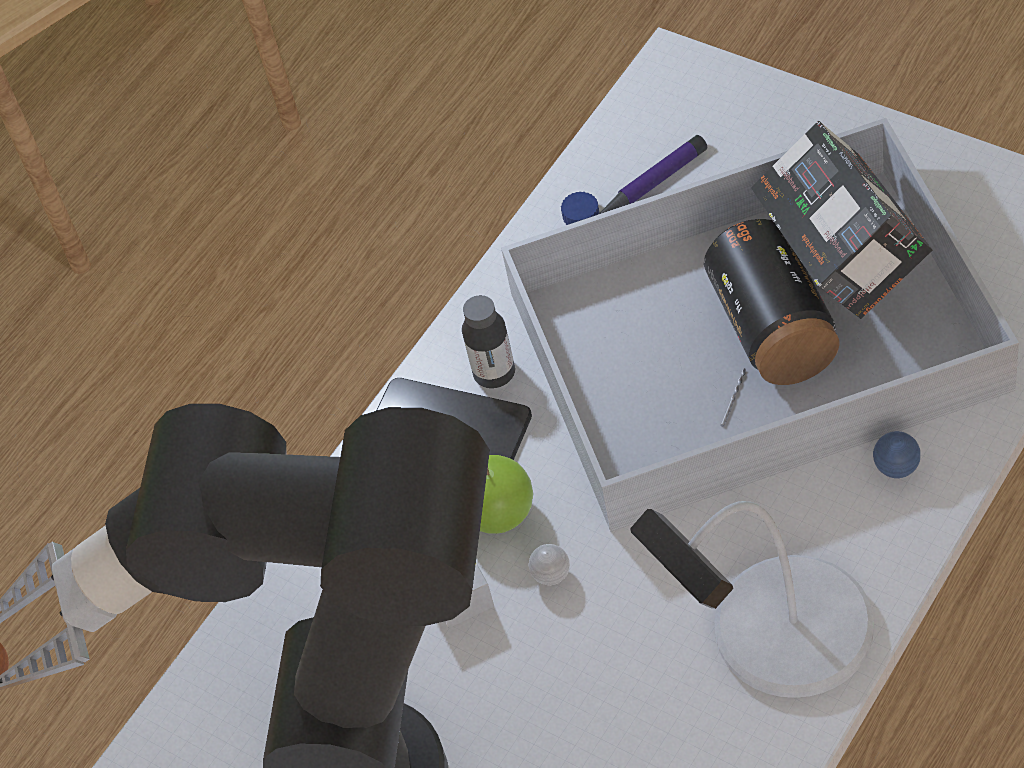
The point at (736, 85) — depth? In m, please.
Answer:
approximately 2.39 metres
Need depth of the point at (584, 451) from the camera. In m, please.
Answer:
approximately 2.08 metres
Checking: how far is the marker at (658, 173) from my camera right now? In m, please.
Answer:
approximately 2.31 metres
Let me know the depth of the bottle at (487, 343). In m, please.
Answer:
approximately 2.15 metres
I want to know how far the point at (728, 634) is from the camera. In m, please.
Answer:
approximately 1.99 metres
